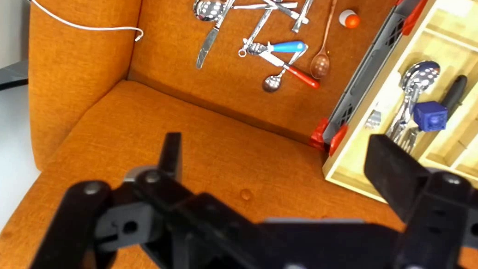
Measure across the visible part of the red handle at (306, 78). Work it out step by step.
Physical size ≈ 9.9 cm
Endpoints: (285, 65), (319, 87)
Size in the image = sqrt((319 - 285)^2 + (87 - 65)^2) = 40 px
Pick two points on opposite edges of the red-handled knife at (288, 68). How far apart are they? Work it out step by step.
Physical size ≈ 16.6 cm
Endpoints: (261, 52), (318, 87)
Size in the image = sqrt((318 - 261)^2 + (87 - 52)^2) = 67 px
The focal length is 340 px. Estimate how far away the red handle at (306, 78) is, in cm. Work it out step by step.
Distance = focal length * physical size / size in the image = 340 * 9.9 / 40 = 84.2 cm
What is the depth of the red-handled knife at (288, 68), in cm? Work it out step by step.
Distance = focal length * physical size / size in the image = 340 * 16.6 / 67 = 84.2 cm
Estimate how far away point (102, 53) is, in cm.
77.9
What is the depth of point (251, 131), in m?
0.882
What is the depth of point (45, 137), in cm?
84.8
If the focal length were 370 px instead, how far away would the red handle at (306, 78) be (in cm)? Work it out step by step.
Distance = focal length * physical size / size in the image = 370 * 9.9 / 40 = 91.6 cm
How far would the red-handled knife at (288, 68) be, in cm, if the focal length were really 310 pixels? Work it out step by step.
Distance = focal length * physical size / size in the image = 310 * 16.6 / 67 = 76.8 cm
